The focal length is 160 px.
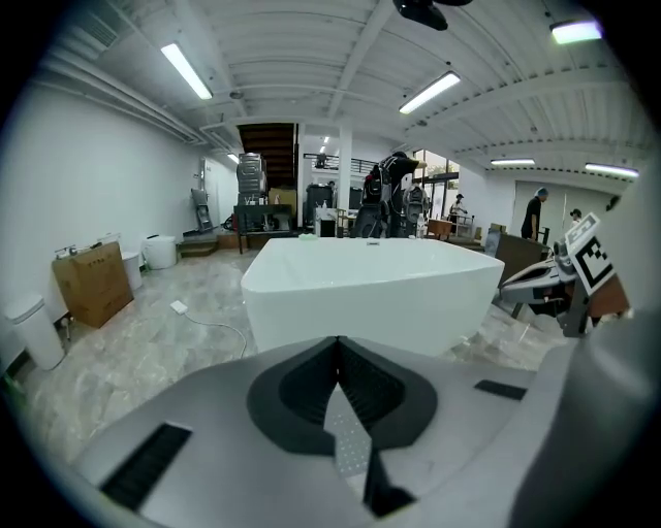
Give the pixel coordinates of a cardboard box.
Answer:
(93, 281)

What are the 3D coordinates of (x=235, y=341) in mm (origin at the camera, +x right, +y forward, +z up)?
(-602, 803, -495)

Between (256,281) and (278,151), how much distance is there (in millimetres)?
4113

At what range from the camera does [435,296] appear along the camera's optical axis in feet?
1.799

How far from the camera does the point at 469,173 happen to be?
421.2 cm

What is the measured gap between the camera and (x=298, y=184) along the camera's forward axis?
3020mm

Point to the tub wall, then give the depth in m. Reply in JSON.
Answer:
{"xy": [371, 300], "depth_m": 0.467}

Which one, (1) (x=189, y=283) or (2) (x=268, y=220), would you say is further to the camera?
(2) (x=268, y=220)

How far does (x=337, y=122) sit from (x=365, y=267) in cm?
318.7

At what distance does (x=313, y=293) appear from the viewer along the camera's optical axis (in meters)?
0.407

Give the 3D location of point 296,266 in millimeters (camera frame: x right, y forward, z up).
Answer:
(-239, 987, -32)

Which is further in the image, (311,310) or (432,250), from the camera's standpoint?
(432,250)

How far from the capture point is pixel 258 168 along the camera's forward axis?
2.697 m

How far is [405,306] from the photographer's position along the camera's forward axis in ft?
1.705

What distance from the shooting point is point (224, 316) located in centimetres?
101.2

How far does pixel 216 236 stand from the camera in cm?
272.1

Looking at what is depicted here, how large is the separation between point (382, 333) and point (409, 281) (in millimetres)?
233

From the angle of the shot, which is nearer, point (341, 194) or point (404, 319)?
point (404, 319)

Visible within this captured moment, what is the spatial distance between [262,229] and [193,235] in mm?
1810
